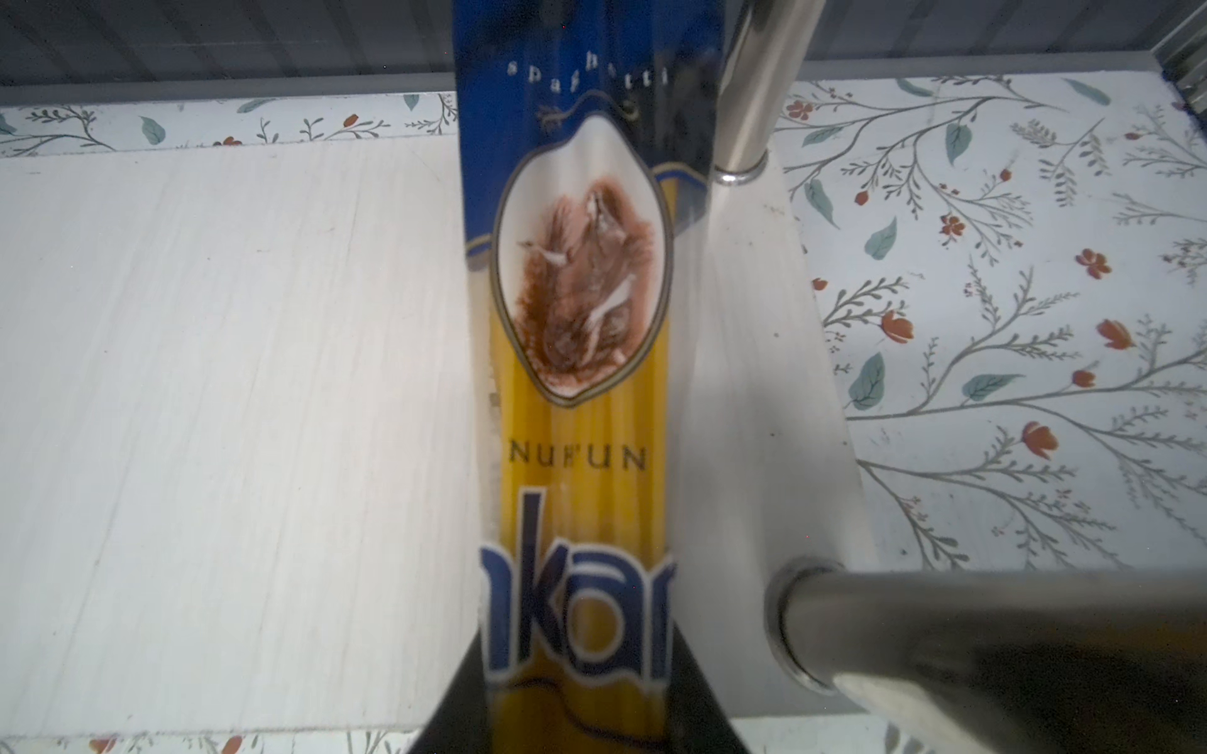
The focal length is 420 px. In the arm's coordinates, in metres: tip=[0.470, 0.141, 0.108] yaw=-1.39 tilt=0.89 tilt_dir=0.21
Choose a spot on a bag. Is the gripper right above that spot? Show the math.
Bag: pixel (588, 80)
Where the gripper would land: (580, 601)
Error right in the image ≈ 0.005 m
Error up in the image ≈ 0.080 m
Image right, in the arm's axes = (cos(yaw), sin(yaw)) = (cos(-1.39), sin(-1.39)) = (0.180, -0.984)
Image up, in the arm's axes = (-sin(yaw), cos(yaw)) = (0.984, 0.180)
Move = error right * image right + error up * image up = 0.005 * (0.180, -0.984) + 0.080 * (0.984, 0.180) = (0.080, 0.009) m
Goal = tip + move = (0.470, 0.141) + (0.080, 0.009) = (0.550, 0.150) m
Length of the move = sqrt(0.080^2 + 0.009^2) = 0.081 m
Lined up (within 0.02 m)? 0.081 >= 0.02, so no
